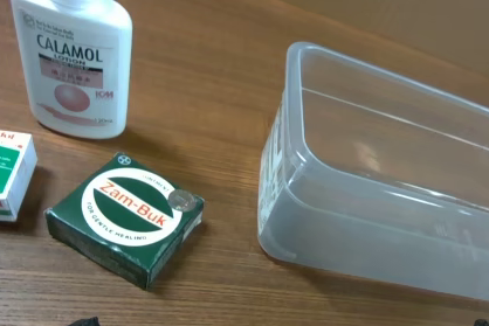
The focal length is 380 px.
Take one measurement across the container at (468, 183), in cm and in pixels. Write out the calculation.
Real span ≈ 15.2 cm
Edge pixels: (442, 290), (488, 109)
Apparent span = sqrt((488 - 442)^2 + (290 - 109)^2) = 187 px
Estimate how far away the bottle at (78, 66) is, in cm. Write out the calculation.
Real span ≈ 6.2 cm
Edge pixels: (22, 66), (129, 66)
Apparent span = 129 - 22 = 107 px
Distance from the camera = focal length * real span / apparent span = 380 * 6.2 / 107 = 22.0 cm
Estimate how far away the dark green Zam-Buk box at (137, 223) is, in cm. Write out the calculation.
Real span ≈ 6.5 cm
Edge pixels: (78, 188), (177, 247)
Apparent span = sqrt((177 - 78)^2 + (247 - 188)^2) = 115 px
Distance from the camera = focal length * real span / apparent span = 380 * 6.5 / 115 = 21.5 cm
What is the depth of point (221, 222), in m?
0.270
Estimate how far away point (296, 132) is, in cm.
20.6
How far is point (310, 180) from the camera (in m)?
0.194
